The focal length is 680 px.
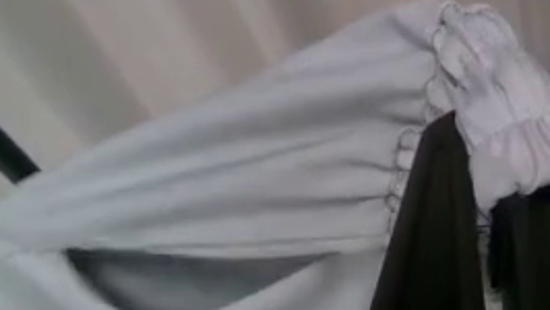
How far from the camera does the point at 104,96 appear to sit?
131.5 centimetres

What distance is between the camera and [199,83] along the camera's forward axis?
130.8cm

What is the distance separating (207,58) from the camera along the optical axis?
1.277m

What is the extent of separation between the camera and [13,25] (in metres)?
1.185

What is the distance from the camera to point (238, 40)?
1256 millimetres

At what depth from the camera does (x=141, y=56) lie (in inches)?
49.90
